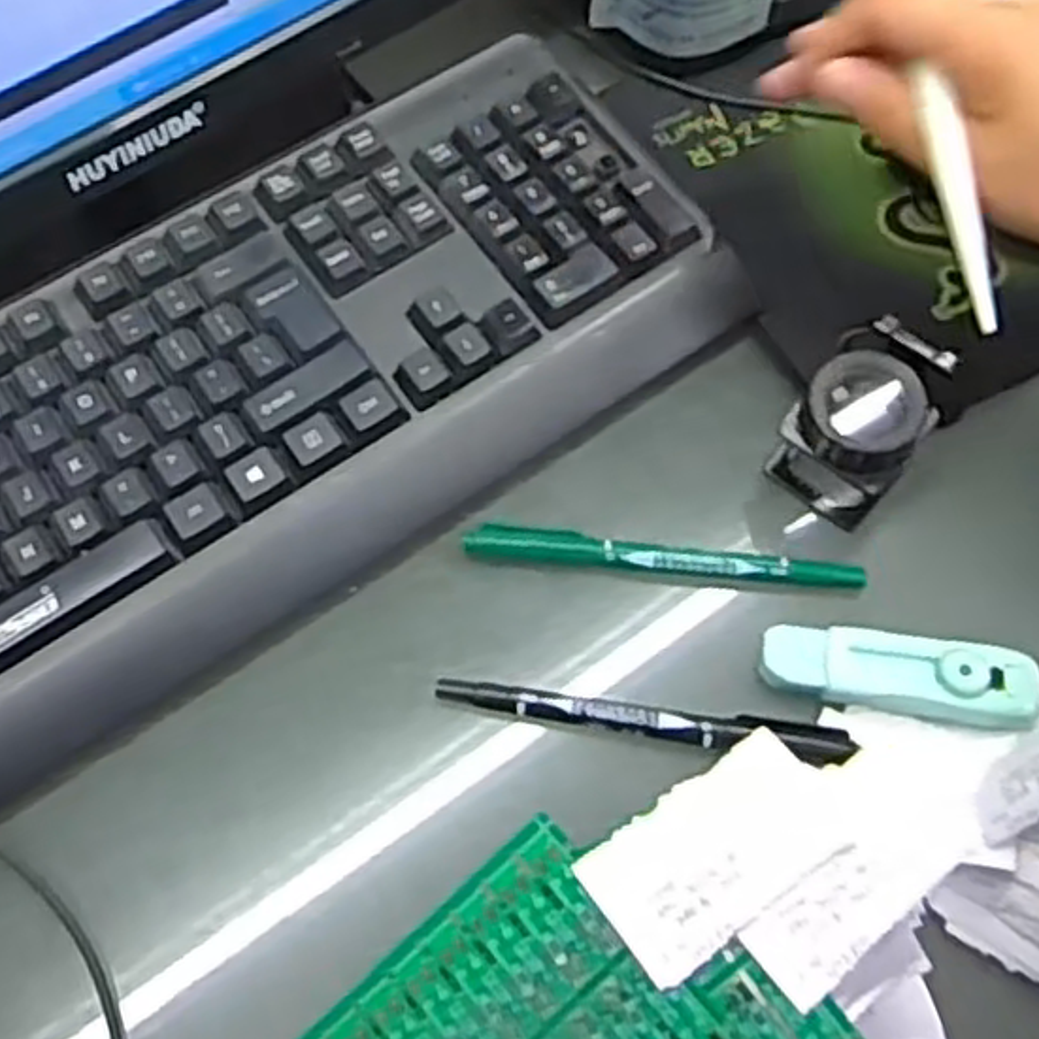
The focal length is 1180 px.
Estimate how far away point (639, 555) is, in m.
0.412
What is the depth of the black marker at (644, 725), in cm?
38.8
